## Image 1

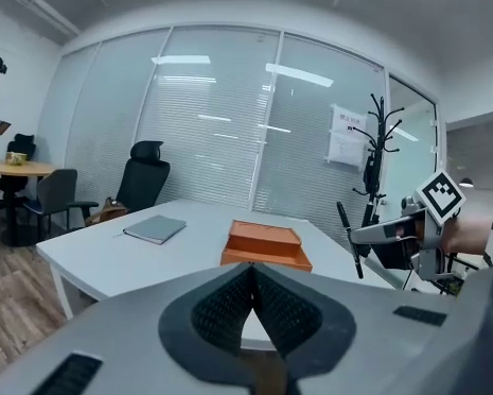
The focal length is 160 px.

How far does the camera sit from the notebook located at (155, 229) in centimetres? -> 54.2
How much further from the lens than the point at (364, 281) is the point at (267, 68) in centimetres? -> 69.1
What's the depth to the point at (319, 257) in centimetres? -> 57.8
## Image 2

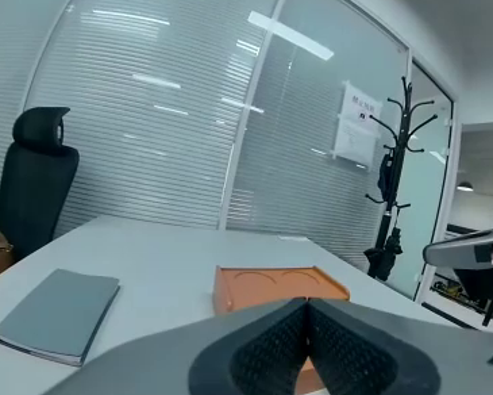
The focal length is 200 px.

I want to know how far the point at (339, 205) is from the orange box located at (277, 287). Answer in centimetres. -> 93.6
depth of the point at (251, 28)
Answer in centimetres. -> 91.5
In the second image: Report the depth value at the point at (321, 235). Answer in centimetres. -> 115.0
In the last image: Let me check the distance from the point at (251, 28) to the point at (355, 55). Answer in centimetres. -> 70.5
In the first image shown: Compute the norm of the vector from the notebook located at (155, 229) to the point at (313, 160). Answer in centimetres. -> 114.9
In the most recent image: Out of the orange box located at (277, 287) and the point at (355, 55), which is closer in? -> orange box located at (277, 287)
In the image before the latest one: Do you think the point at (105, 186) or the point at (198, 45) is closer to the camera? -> point at (198, 45)
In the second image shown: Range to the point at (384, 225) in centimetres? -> 93.3
